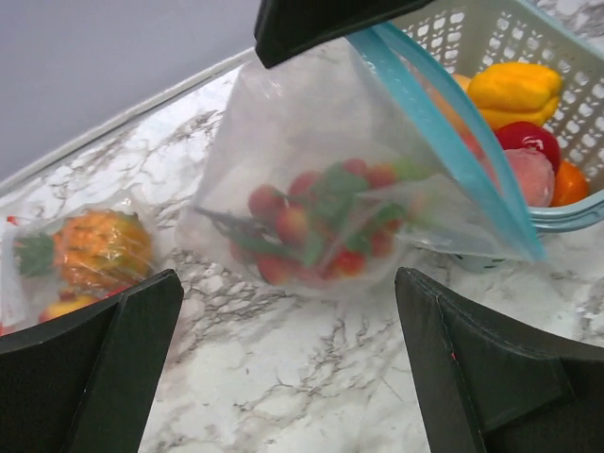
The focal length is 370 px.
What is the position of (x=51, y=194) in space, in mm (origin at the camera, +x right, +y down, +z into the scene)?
(-399, -58, 575)

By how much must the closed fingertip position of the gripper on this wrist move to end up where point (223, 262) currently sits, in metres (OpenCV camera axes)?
(-0.097, 0.021, 0.321)

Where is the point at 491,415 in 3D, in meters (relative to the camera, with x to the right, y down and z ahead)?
(0.039, 0.038, 0.076)

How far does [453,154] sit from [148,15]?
57.7cm

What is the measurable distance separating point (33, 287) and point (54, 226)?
0.083 metres

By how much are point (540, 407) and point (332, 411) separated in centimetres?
35.8

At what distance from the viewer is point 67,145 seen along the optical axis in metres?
0.624

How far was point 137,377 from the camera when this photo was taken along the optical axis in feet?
0.357

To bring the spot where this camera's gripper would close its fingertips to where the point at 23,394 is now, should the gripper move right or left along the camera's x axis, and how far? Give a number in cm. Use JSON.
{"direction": "left", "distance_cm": 4.3}

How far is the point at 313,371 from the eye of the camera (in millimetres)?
402

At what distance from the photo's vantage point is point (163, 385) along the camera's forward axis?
16.38 inches

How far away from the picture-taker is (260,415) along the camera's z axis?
15.28 inches

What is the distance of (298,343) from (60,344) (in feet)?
1.180

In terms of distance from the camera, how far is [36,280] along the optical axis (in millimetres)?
426

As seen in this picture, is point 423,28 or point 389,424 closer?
point 389,424

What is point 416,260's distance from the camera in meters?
0.446

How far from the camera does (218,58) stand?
0.676 m

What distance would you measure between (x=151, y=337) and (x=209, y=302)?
0.348 m

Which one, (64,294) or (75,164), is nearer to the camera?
(64,294)

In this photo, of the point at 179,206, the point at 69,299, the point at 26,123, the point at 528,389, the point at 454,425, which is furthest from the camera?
the point at 26,123

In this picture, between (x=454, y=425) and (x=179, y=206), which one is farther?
(x=179, y=206)

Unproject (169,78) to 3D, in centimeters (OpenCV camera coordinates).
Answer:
(-24.2, -27.1, 65.2)

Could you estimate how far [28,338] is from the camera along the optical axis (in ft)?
0.261

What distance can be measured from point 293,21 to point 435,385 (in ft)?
0.500

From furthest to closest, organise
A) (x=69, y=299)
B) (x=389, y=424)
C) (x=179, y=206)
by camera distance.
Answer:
(x=179, y=206), (x=69, y=299), (x=389, y=424)

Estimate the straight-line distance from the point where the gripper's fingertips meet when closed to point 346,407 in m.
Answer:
0.288

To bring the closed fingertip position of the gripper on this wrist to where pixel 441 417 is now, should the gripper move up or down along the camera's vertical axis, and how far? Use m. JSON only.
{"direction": "down", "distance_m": 0.034}
